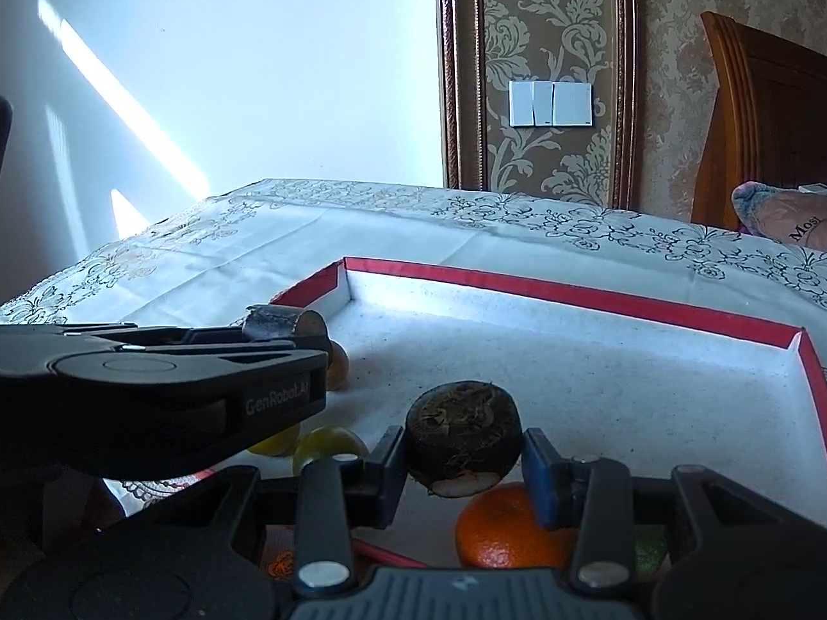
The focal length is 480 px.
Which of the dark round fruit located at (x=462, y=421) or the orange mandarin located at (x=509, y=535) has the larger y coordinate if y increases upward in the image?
the dark round fruit
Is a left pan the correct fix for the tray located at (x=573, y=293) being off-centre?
no
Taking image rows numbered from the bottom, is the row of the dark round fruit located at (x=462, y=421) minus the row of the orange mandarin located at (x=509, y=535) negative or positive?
positive
